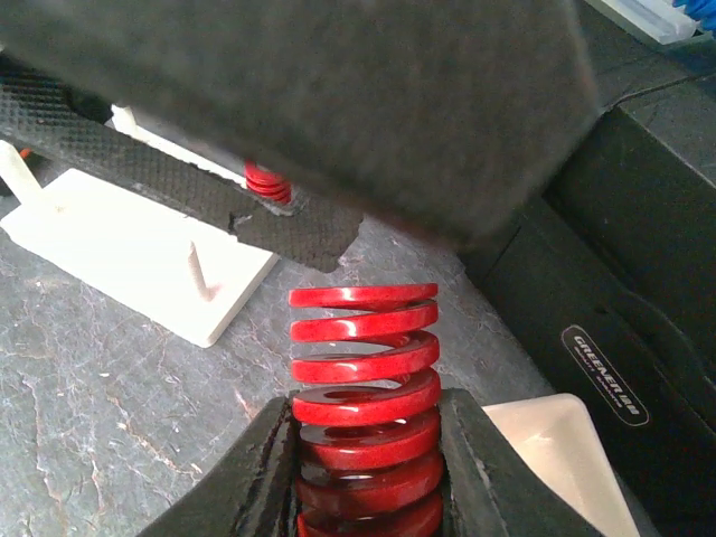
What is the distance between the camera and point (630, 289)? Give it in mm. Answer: Somewhere near 195 mm.
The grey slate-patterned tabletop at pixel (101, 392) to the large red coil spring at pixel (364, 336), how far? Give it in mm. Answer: Straight line: 225 mm.
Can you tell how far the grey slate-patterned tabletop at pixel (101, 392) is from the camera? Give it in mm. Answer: The camera is 245 mm from the grey slate-patterned tabletop at pixel (101, 392).
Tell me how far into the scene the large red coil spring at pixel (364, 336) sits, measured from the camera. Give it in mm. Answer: It's about 83 mm away.
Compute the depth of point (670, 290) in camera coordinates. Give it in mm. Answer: The depth is 184 mm.
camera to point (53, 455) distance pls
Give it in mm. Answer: Roughly 225 mm.
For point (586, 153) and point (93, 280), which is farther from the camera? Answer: That would be point (93, 280).
